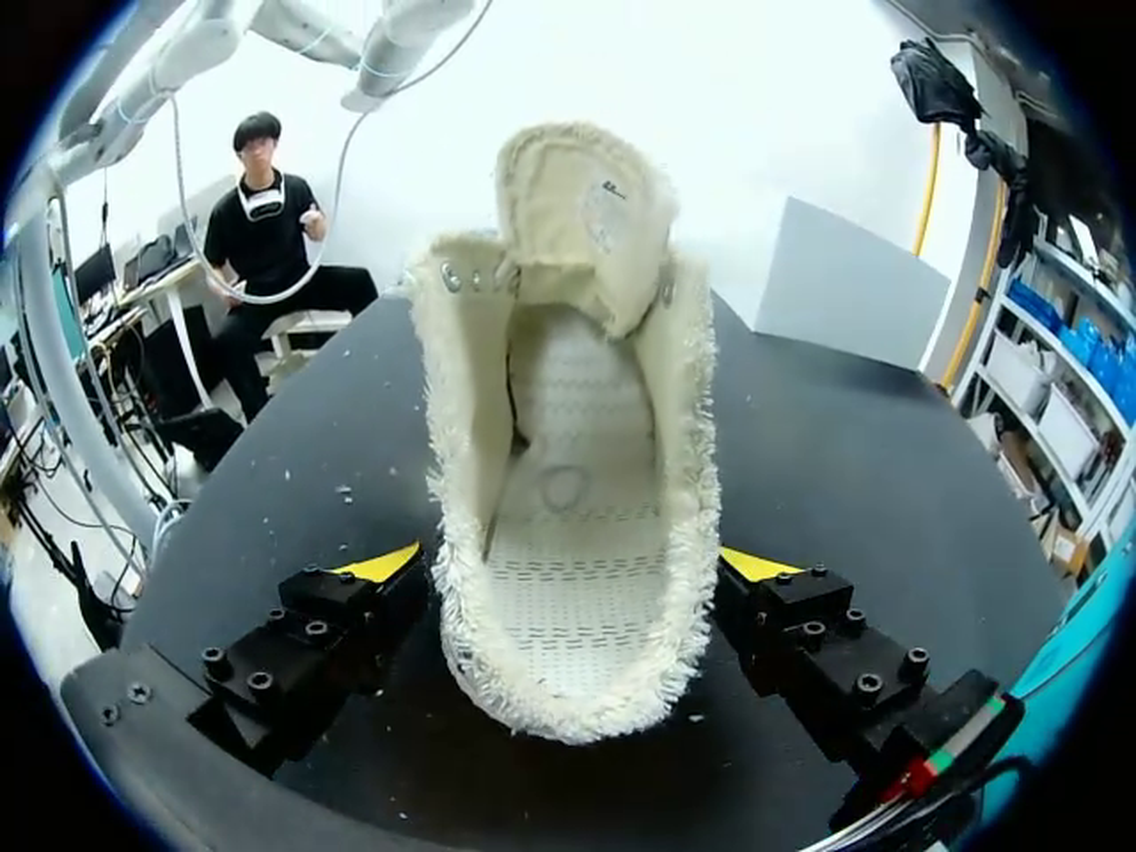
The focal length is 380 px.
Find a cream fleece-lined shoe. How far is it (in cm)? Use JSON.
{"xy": [565, 327], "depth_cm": 18.3}
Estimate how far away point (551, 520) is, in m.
0.136
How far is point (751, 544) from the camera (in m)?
0.141
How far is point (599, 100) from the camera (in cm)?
105.8
